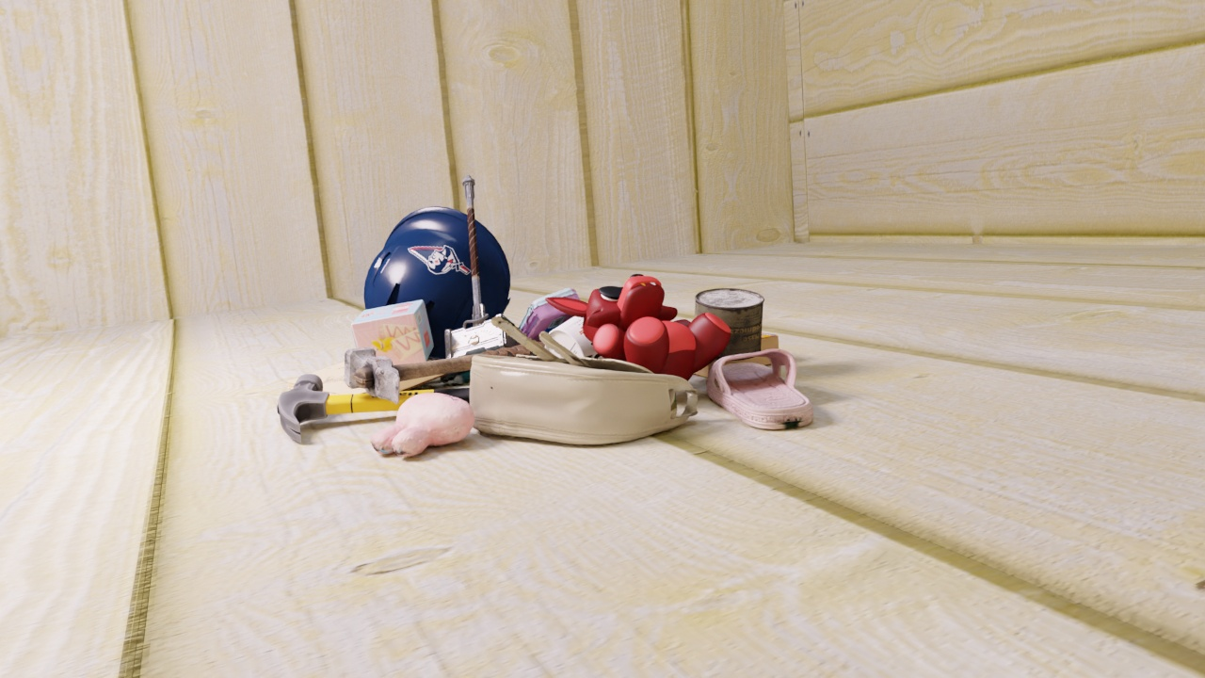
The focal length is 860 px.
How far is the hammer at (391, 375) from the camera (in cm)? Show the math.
Edge pixels: (344, 360), (528, 353)
Physical span parallel to the image plane ≈ 24.2 cm
Apparent span = √((528 - 344)² + (360 - 353)²) = 184 px
Distance = focal length · physical span / apparent span = 860 · 24.2 / 184 = 113.1 cm
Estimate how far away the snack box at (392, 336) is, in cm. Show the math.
Edge pixels: (352, 331), (430, 331)
Physical span parallel to the image plane ≈ 11.5 cm
Apparent span = 430 - 352 = 78 px
Distance = focal length · physical span / apparent span = 860 · 11.5 / 78 = 126.8 cm
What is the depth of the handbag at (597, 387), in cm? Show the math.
Edge pixels: (474, 355), (678, 426)
Physical span parallel to the image plane ≈ 24.3 cm
Apparent span = √((678 - 474)² + (426 - 355)²) = 216 px
Distance = focal length · physical span / apparent span = 860 · 24.3 / 216 = 96.8 cm
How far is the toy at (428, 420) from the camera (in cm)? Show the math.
Edge pixels: (371, 440), (471, 407)
Physical span parallel to the image plane ≈ 11.5 cm
Apparent span = √((471 - 371)² + (440 - 407)²) = 105 px
Distance = focal length · physical span / apparent span = 860 · 11.5 / 105 = 94.2 cm
